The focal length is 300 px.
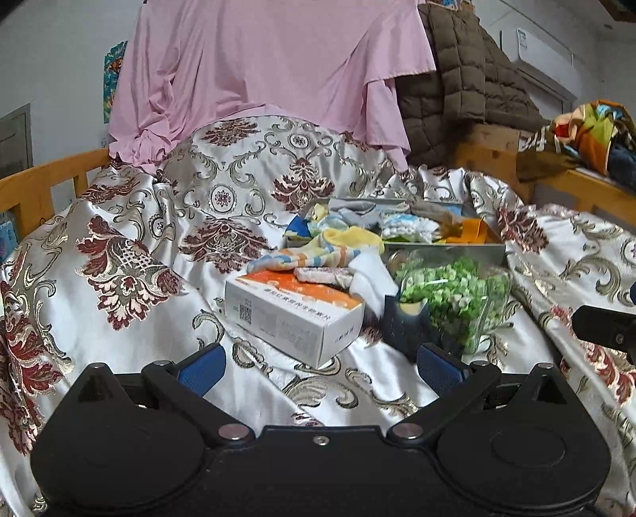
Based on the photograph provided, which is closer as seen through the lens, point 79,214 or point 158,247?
point 79,214

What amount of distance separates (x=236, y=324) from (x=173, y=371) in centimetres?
20.7

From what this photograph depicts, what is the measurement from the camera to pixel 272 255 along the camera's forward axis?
356mm

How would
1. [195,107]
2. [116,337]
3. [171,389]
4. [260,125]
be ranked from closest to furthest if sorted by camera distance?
[171,389] → [116,337] → [260,125] → [195,107]

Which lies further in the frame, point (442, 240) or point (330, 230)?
point (442, 240)

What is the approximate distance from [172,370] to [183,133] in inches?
42.79

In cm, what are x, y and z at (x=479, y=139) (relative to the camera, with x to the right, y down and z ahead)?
(47.1, -40.7, 73.8)

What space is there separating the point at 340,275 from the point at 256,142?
1.804 ft

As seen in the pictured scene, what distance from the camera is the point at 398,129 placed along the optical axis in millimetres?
840

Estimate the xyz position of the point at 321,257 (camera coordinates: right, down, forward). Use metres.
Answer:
(-0.001, -0.020, 0.351)

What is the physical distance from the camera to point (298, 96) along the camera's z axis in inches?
39.24

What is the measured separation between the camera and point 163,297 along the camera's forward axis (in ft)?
0.804

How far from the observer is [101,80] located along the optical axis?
2.599 feet

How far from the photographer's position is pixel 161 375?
0.266ft

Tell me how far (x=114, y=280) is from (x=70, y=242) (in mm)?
93

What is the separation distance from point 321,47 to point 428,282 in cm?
110.7

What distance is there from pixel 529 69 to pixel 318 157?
60.84 inches

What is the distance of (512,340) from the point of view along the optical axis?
28.0 cm

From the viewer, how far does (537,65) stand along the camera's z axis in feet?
3.408

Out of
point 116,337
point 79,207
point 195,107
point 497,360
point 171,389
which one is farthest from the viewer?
point 195,107

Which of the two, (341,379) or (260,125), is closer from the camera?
(341,379)

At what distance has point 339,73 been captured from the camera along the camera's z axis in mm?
997

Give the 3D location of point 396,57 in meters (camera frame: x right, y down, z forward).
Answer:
(0.243, -0.713, 0.763)
